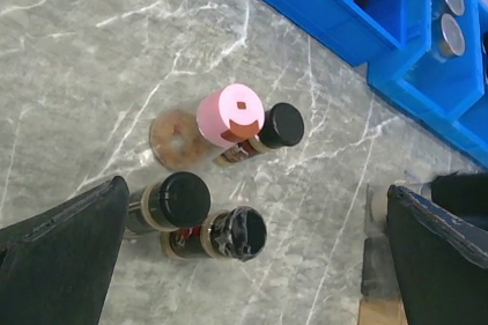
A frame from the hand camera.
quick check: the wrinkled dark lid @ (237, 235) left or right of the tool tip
left
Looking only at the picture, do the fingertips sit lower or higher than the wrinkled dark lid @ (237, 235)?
higher
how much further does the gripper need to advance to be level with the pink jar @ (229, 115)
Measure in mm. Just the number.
164
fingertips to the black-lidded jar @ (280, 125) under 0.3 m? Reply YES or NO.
YES
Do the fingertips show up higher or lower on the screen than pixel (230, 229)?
higher
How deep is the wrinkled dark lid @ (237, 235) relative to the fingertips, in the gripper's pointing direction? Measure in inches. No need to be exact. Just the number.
3
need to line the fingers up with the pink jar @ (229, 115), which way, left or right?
left
